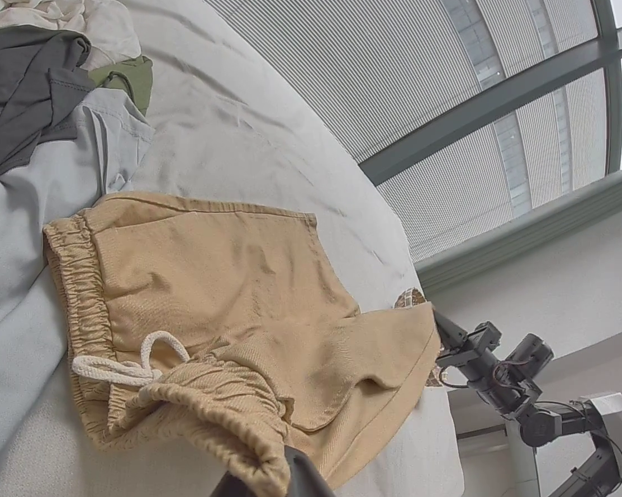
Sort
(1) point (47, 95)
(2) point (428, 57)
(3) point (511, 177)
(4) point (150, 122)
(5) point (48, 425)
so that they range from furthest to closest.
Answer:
(3) point (511, 177), (2) point (428, 57), (4) point (150, 122), (1) point (47, 95), (5) point (48, 425)

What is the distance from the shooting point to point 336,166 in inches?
38.71

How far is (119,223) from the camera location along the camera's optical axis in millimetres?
203

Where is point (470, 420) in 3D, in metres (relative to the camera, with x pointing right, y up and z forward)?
(1.358, -1.321, 1.966)

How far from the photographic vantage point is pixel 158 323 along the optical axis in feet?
0.63

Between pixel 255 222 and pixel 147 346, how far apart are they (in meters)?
0.28

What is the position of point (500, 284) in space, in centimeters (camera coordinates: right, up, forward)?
(134.2, -20.6, 187.8)

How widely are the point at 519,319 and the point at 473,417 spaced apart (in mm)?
918

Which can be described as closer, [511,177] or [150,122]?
[150,122]

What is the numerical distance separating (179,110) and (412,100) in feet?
4.23

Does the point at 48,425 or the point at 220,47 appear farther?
the point at 220,47

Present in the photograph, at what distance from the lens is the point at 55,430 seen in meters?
0.12

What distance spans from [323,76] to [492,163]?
1.03 metres

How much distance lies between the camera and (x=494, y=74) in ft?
4.11

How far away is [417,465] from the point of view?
53.8 centimetres

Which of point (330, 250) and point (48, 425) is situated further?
point (330, 250)

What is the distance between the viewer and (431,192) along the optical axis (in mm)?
1646

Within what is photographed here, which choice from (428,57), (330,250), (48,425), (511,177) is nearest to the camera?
(48,425)

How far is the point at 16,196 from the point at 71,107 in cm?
11.0

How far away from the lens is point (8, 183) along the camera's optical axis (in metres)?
0.14

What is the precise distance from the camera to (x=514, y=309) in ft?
5.76

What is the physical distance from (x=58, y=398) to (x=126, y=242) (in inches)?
5.14

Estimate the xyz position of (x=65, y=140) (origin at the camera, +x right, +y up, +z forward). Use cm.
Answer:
(-20.4, 10.4, 19.2)
